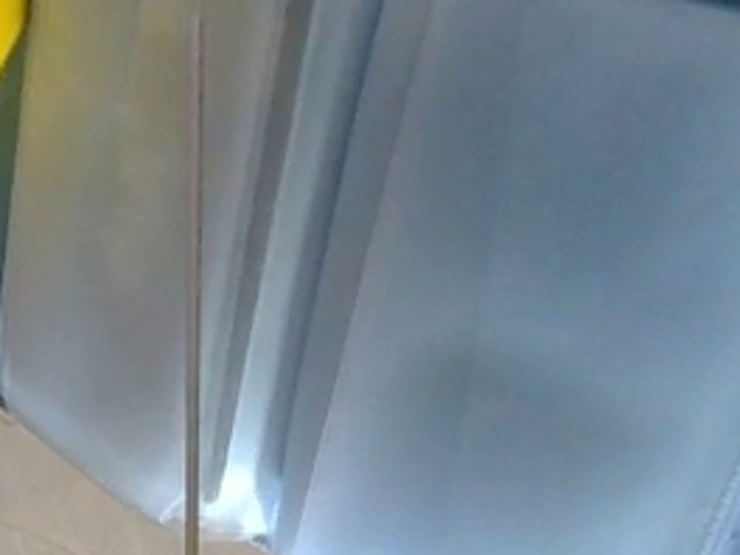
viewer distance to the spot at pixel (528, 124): 13.7 cm.
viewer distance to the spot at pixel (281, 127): 15.5 cm.
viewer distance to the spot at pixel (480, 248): 14.3 cm.
